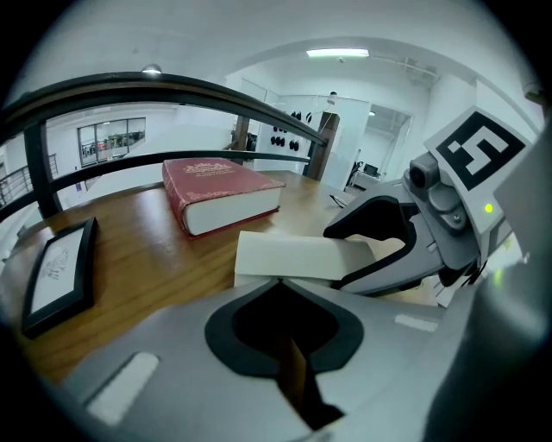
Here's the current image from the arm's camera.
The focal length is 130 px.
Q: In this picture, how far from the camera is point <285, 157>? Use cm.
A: About 76 centimetres.
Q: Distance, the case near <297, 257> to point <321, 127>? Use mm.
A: About 1343 millimetres.
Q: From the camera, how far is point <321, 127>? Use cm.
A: About 104 centimetres.
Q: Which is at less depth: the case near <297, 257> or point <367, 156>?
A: The case near <297, 257>.
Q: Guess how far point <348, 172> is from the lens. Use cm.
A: About 265 centimetres.
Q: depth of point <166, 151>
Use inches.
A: About 11 inches.
